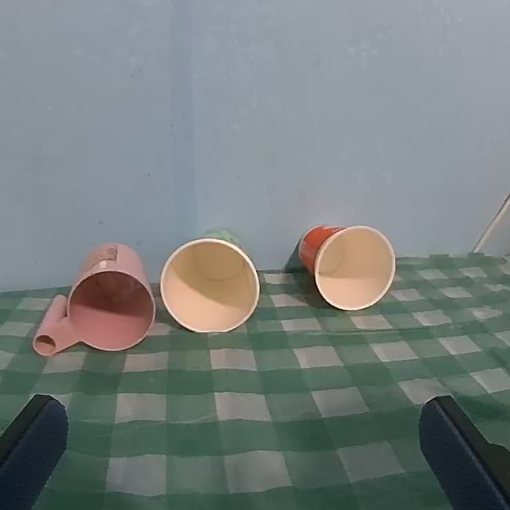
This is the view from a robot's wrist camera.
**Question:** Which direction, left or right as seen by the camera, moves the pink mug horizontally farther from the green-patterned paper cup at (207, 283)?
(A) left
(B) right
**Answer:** (A)

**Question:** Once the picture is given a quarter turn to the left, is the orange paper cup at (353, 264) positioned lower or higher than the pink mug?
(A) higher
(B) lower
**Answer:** (A)

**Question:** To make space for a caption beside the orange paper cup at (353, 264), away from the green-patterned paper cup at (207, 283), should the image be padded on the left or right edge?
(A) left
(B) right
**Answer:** (B)

